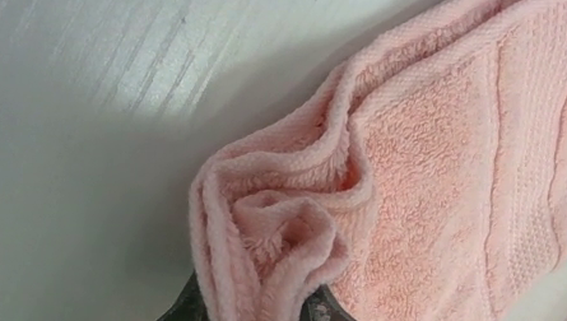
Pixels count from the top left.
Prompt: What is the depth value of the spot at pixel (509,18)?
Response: 17 cm

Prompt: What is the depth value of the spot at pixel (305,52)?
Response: 13 cm

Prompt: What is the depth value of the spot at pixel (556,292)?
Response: 45 cm

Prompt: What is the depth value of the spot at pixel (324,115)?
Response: 14 cm

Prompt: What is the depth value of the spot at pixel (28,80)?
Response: 9 cm

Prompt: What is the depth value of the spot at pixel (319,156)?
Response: 13 cm

